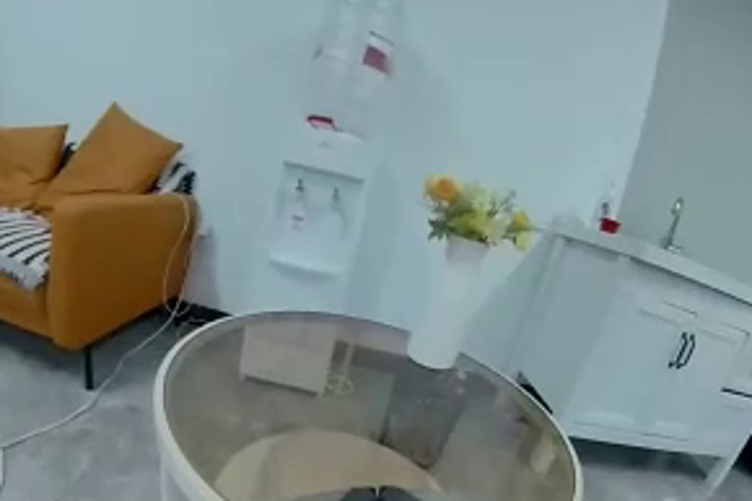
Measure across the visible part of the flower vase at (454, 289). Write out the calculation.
Physical size ≈ 22.8 cm
Endpoints: (426, 367), (472, 243)
Size in pixels = √((472 − 426)² + (367 − 243)²) = 132 px
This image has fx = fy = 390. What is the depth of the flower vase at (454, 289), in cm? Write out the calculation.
Distance from the camera = focal length × physical size / size in pixels = 390 × 22.8 / 132 = 67.4 cm
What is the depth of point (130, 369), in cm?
112.8
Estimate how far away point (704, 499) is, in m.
1.142
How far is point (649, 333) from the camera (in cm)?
103.5
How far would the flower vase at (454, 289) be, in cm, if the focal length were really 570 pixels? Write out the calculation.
Distance from the camera = focal length × physical size / size in pixels = 570 × 22.8 / 132 = 98.5 cm
